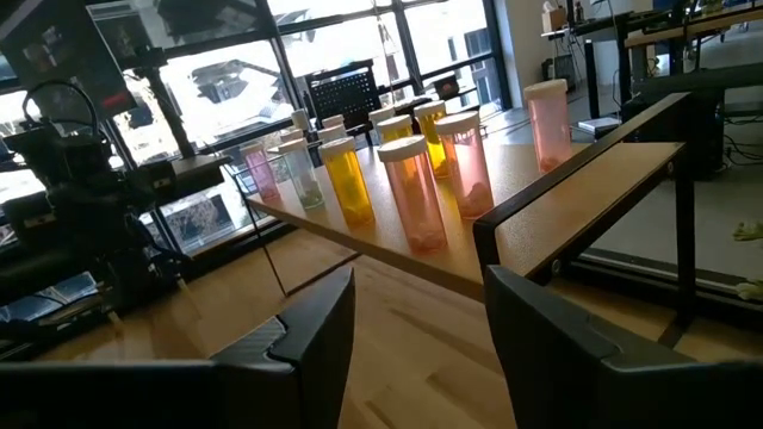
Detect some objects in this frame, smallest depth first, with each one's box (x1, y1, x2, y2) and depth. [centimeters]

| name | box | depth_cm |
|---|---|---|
| yellow pill bottle | [320, 137, 374, 226] | 27.3 |
| yellow pill bottle | [377, 116, 414, 144] | 28.5 |
| black monitor | [0, 0, 135, 122] | 99.6 |
| black mesh chair | [305, 60, 382, 144] | 244.2 |
| cardboard box | [541, 7, 566, 33] | 313.8 |

